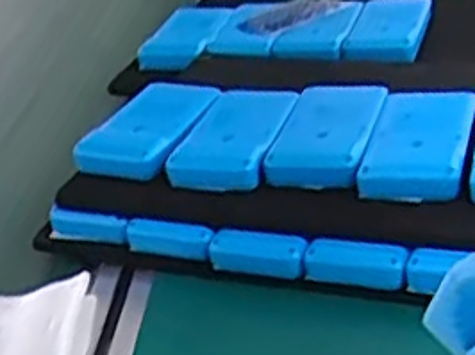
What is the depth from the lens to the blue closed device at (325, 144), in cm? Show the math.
Opposite edges: (266, 181), (387, 91)
Actual size across the view ~ 10.1 cm
Size in pixels = sqrt((387 - 266)**2 + (181 - 91)**2) = 151 px
Focal length ~ 1000 px
Depth = focal length * actual size / size in pixels = 1000 * 10.1 / 151 = 66.9 cm
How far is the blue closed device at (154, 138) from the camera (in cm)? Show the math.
Opposite edges: (96, 175), (207, 86)
Actual size across the view ~ 10.3 cm
Size in pixels = sqrt((207 - 96)**2 + (175 - 86)**2) = 142 px
Depth = focal length * actual size / size in pixels = 1000 * 10.3 / 142 = 72.5 cm
